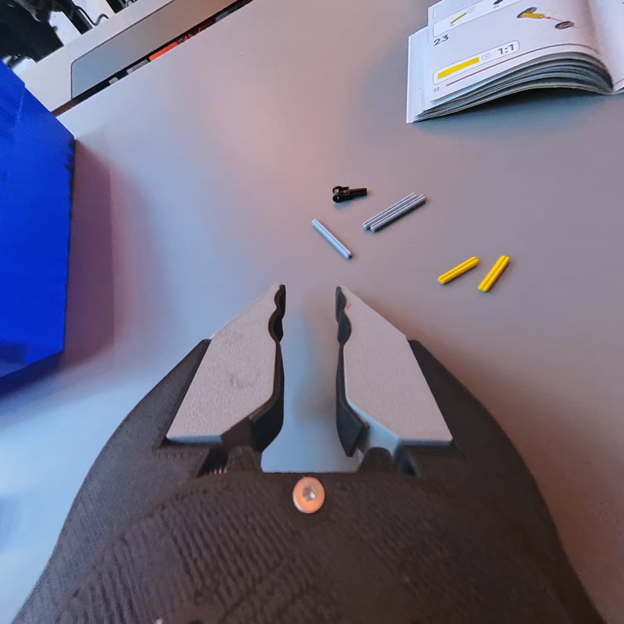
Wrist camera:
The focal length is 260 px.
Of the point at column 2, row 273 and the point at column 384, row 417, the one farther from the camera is the point at column 2, row 273.
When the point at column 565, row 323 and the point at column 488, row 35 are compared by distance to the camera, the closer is the point at column 565, row 323.
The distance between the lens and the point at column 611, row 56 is 0.166 m.
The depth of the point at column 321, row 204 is 0.190 m.
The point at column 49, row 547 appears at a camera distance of 0.157 m.
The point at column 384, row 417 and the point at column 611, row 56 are 0.273 m apart.
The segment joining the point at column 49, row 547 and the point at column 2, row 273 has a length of 0.177 m.
